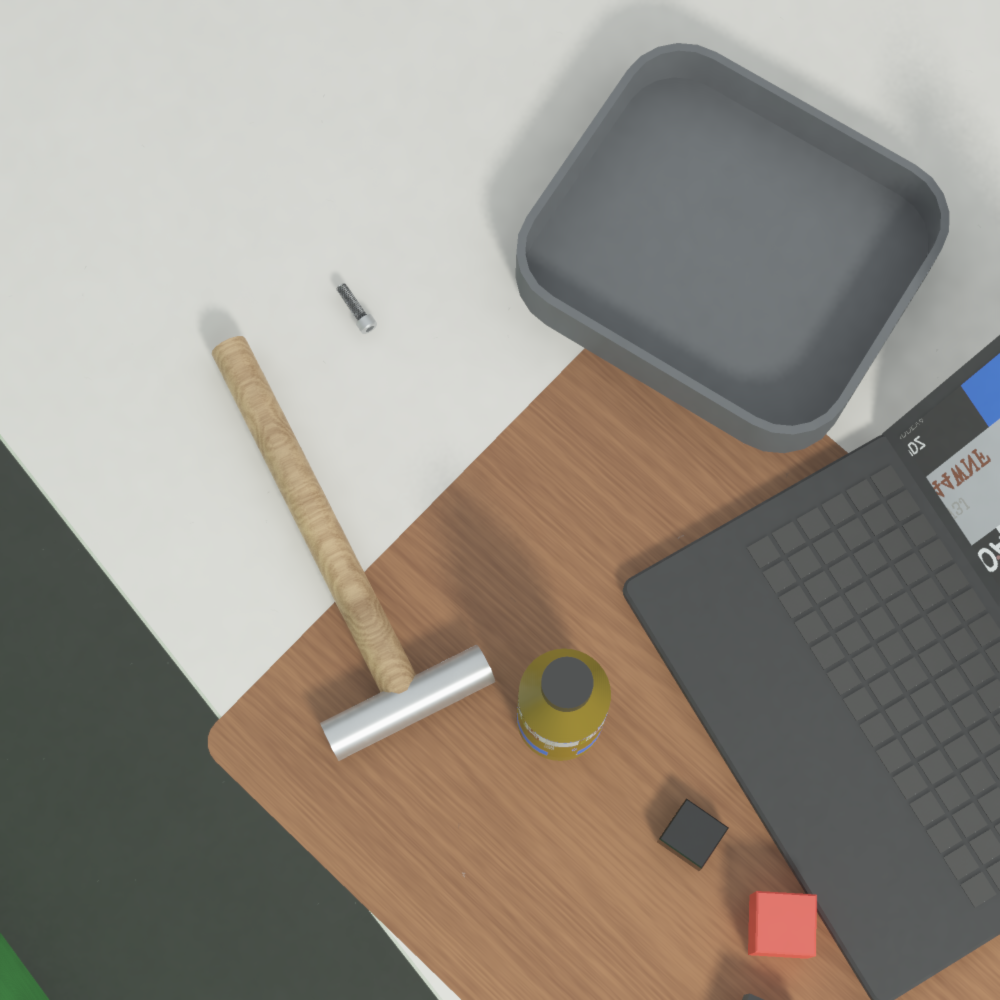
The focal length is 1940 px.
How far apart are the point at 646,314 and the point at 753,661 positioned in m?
0.246

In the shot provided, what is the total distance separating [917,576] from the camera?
1248 millimetres

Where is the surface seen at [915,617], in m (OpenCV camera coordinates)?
(0.265, 0.075, 1.241)

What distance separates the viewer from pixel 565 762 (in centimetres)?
122.7

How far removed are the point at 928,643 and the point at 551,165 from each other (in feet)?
1.353

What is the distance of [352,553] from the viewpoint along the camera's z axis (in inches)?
48.94

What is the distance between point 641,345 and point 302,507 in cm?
25.2

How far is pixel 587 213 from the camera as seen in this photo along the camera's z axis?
1326 mm

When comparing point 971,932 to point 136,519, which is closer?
point 971,932

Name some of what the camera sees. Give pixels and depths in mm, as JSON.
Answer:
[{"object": "hammer", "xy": [344, 577], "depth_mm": 1232}, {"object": "cube", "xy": [782, 924], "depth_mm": 1165}]

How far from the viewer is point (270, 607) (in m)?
1.253

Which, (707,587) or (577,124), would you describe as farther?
(577,124)

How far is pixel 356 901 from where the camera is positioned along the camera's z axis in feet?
6.146

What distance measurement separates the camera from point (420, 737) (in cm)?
123.1

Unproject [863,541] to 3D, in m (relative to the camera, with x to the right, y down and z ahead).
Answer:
(0.234, 0.027, 1.254)

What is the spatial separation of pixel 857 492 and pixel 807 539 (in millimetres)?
46

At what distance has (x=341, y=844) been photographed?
47.72 inches

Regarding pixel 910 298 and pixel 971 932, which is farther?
pixel 910 298
